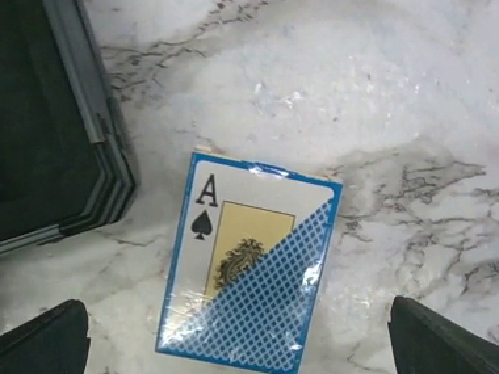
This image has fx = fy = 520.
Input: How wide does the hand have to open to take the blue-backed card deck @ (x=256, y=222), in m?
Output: About 0.064 m across.
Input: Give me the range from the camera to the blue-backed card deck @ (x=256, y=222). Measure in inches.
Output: Somewhere near 8.7 in.
